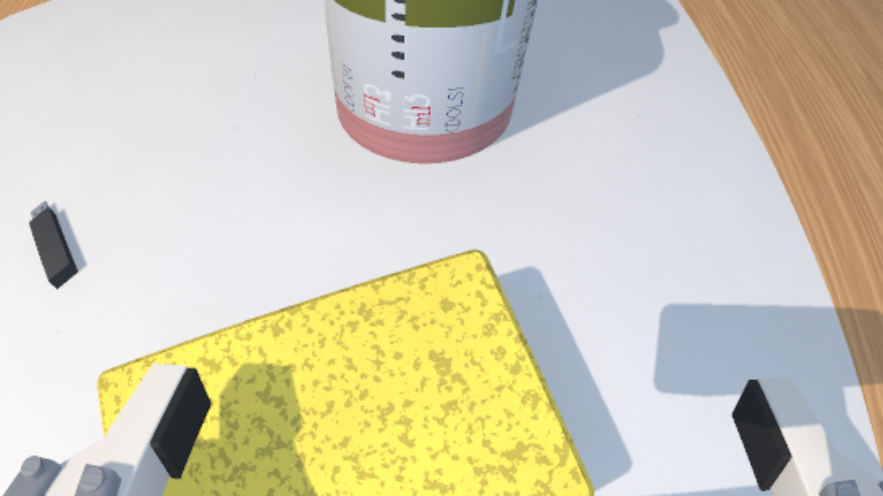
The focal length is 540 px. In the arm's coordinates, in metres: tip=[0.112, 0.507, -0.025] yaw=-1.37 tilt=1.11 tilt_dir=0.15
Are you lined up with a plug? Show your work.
Plug: at (52, 246)
Going straight down, the gripper lands at: (462, 423)
Gap right in the image ≈ -0.147 m
Gap up in the image ≈ 0.055 m
Image right, in the arm's axes = (cos(yaw), sin(yaw)) = (cos(-1.37), sin(-1.37)) = (0.199, -0.980)
Image up, in the arm's axes = (-sin(yaw), cos(yaw)) = (0.980, 0.199)
Move = gap right × image right + gap up × image up = -0.147 × (0.199, -0.980) + 0.055 × (0.980, 0.199) = (0.025, 0.155) m
Target = tip + move = (0.112, 0.507) + (0.025, 0.155) = (0.137, 0.662) m
Length of the move = √(0.025² + 0.155²) = 0.157 m
Lined up (within 0.02 m)? 0.157 ≥ 0.02, so no
